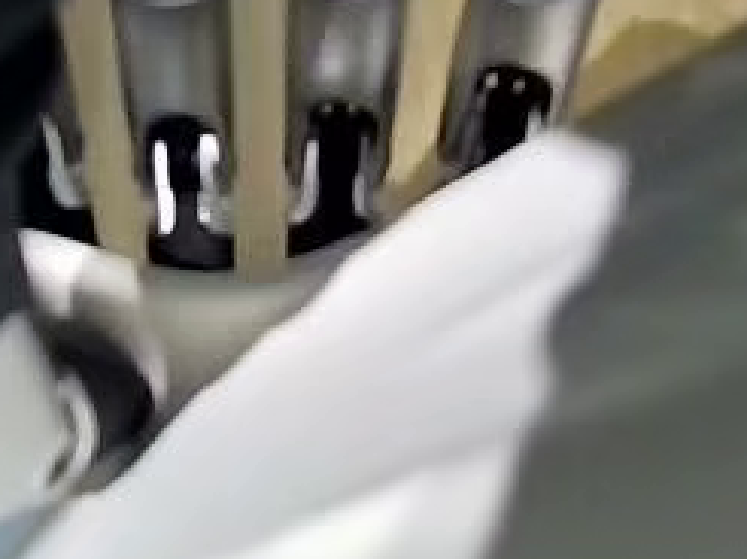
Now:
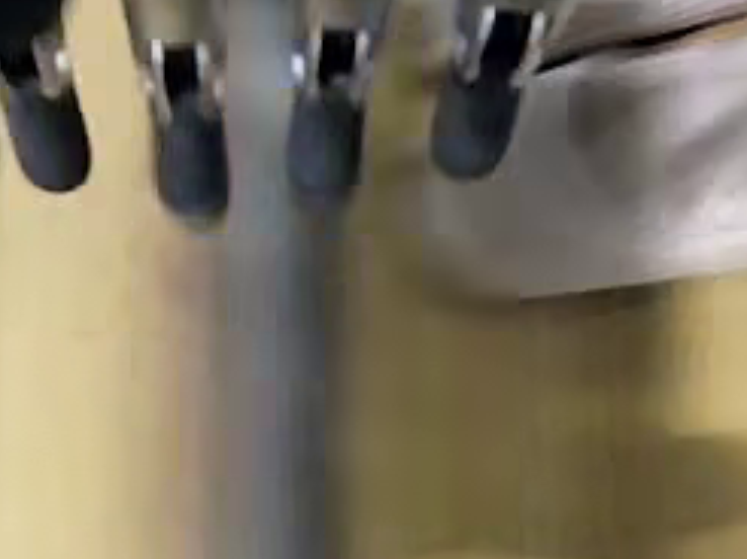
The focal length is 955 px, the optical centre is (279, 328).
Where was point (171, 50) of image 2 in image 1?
on the gripper
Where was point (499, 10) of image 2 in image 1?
on the gripper
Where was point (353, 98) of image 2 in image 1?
on the gripper
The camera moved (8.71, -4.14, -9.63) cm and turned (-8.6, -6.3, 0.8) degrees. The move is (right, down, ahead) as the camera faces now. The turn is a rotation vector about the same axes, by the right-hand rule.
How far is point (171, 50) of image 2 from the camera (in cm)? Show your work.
Same point in image 1: it moves with the camera, so can't triangulate
Depth by eye ≈ 13.9 cm
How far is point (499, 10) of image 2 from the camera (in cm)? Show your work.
Same point in image 1: it moves with the camera, so can't triangulate
Depth by eye ≈ 12.9 cm
